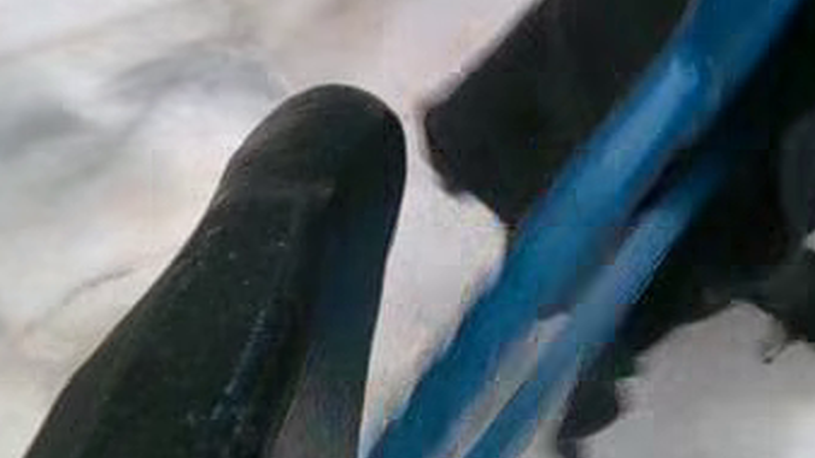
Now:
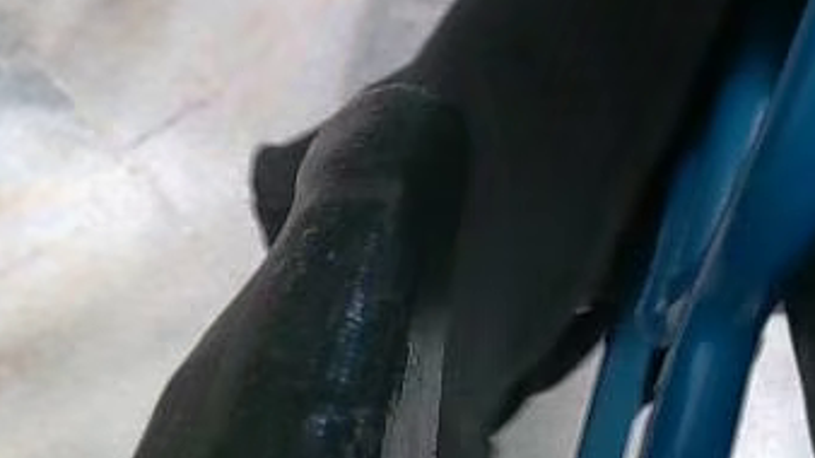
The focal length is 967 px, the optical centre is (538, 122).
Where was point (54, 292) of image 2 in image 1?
hidden
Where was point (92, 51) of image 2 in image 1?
[311, 54]
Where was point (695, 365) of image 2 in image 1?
on the gripper
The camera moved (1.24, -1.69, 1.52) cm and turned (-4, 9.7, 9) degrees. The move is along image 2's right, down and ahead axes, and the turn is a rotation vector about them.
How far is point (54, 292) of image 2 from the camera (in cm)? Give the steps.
Same point in image 1: hidden, so can't triangulate
Depth ≈ 71.3 cm
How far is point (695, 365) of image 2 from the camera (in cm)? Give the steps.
Same point in image 1: it moves with the camera, so can't triangulate
Depth ≈ 7.9 cm
